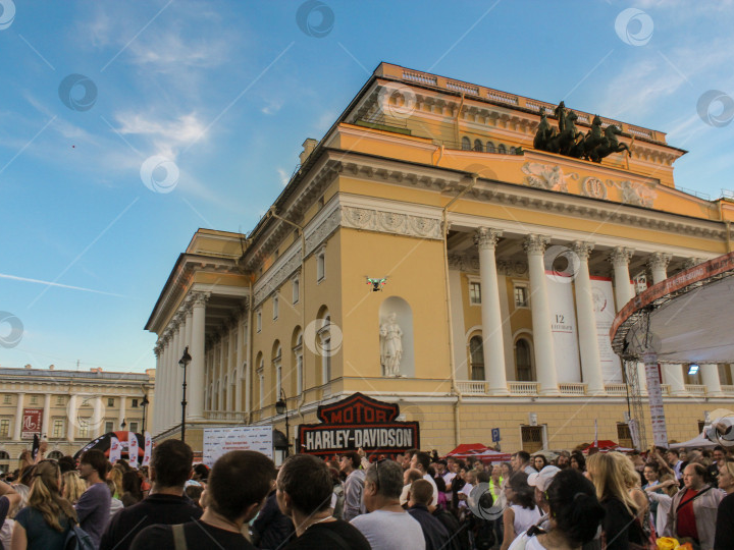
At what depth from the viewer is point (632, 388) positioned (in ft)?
89.8

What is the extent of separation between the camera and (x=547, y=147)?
31707mm

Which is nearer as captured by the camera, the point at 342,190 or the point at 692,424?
the point at 342,190

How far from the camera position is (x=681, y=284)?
14507 millimetres

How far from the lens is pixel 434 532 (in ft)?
15.8

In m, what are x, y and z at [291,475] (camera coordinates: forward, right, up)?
(3.36, -0.39, -1.02)

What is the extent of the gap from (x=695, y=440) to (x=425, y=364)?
962cm

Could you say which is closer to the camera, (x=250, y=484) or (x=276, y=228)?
(x=250, y=484)

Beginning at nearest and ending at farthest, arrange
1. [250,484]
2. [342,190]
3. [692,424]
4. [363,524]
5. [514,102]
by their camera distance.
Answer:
1. [250,484]
2. [363,524]
3. [342,190]
4. [692,424]
5. [514,102]

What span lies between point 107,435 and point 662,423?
15664 mm

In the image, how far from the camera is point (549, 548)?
345 centimetres

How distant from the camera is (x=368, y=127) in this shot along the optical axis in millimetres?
26504

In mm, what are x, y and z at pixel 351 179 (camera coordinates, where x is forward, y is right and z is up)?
(25691, -616, 3723)

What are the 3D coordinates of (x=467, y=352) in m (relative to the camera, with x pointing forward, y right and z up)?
(30.90, 4.73, -3.67)

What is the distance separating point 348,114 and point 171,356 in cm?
2146

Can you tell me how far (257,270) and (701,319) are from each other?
84.1ft

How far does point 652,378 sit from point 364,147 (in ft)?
46.0

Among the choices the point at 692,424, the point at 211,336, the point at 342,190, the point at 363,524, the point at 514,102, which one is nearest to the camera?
the point at 363,524

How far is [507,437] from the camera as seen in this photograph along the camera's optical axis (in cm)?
2587

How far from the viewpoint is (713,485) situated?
19.6ft

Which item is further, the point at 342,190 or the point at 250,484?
the point at 342,190

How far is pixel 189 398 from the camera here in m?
36.4

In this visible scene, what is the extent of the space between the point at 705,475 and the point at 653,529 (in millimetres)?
2010
